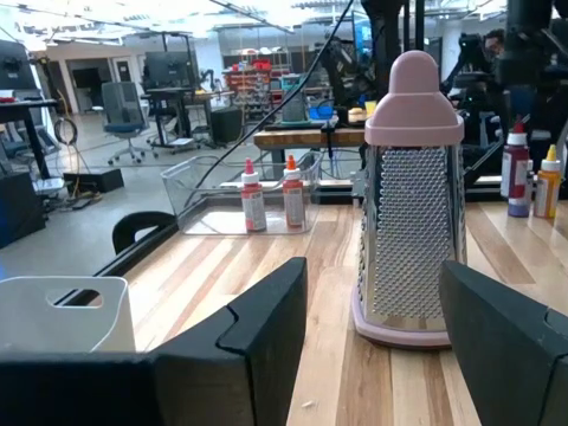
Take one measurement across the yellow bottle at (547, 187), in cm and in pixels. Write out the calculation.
Physical size ≈ 11.9 cm
Edge pixels: (544, 216), (553, 145)
Apparent size = √((553 − 544)² + (216 − 145)²) = 72 px
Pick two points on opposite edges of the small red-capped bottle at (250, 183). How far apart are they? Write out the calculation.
Physical size ≈ 12.4 cm
Edge pixels: (247, 158), (256, 230)
Apparent size = √((256 − 247)² + (230 − 158)²) = 73 px
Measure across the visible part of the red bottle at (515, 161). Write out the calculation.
Physical size ≈ 12.7 cm
Edge pixels: (511, 196), (520, 119)
Apparent size = √((520 − 511)² + (196 − 119)²) = 78 px
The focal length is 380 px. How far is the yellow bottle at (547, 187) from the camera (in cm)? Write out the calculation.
Distance = focal length × physical size ÷ apparent size = 380 × 11.9 ÷ 72 = 62.8 cm
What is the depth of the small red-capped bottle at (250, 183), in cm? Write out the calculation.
Distance = focal length × physical size ÷ apparent size = 380 × 12.4 ÷ 73 = 64.5 cm
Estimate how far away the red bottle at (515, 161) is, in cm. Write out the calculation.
Distance = focal length × physical size ÷ apparent size = 380 × 12.7 ÷ 78 = 61.9 cm
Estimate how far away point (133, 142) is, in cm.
451.4
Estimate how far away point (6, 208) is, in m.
2.595
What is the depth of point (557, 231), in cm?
59.7
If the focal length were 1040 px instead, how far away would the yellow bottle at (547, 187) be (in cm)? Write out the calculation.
Distance = focal length × physical size ÷ apparent size = 1040 × 11.9 ÷ 72 = 171.9 cm
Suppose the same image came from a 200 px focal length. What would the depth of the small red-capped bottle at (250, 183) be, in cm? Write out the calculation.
Distance = focal length × physical size ÷ apparent size = 200 × 12.4 ÷ 73 = 34.0 cm
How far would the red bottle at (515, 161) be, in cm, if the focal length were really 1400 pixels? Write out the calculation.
Distance = focal length × physical size ÷ apparent size = 1400 × 12.7 ÷ 78 = 227.9 cm
